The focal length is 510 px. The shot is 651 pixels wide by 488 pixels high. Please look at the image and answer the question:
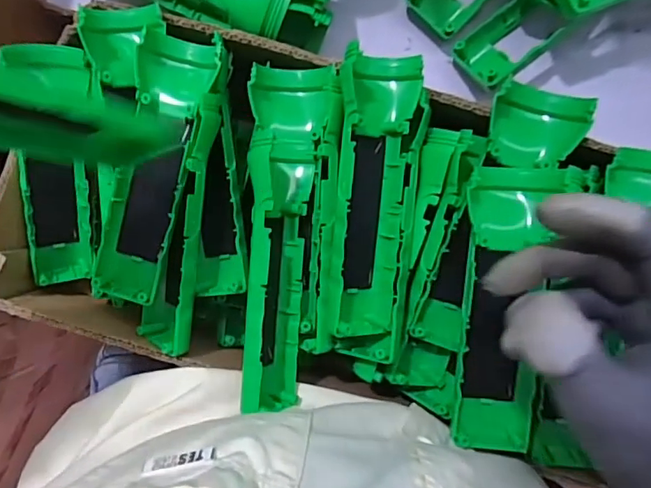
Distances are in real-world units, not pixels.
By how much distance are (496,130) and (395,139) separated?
0.06 m

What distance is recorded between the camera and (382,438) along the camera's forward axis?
0.865 feet

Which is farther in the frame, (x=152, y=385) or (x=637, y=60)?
(x=637, y=60)

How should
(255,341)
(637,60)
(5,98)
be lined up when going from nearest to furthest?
1. (5,98)
2. (255,341)
3. (637,60)

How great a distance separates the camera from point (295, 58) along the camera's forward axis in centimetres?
32.0

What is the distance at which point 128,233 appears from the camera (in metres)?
0.32

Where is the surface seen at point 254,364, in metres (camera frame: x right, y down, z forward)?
(-0.041, 0.068, 0.285)

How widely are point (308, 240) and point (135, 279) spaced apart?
0.375 ft

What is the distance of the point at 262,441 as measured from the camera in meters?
0.22

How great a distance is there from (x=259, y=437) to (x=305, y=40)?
26.6 centimetres

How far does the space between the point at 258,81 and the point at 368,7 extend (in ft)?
0.35

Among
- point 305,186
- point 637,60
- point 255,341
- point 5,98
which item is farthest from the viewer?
point 637,60

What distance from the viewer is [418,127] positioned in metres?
0.31

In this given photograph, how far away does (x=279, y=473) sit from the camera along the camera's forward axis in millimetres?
204

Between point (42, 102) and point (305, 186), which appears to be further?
point (305, 186)

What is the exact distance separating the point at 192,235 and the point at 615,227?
0.21 m

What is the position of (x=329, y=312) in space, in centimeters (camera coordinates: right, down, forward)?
(0.1, 4.0, 30.1)

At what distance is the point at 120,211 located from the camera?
31.1cm

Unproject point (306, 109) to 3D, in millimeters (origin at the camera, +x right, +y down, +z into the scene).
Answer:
(-12, -82, 313)

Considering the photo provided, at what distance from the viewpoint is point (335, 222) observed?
0.29 m

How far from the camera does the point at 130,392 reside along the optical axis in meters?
0.31

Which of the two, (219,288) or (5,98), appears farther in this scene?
(219,288)
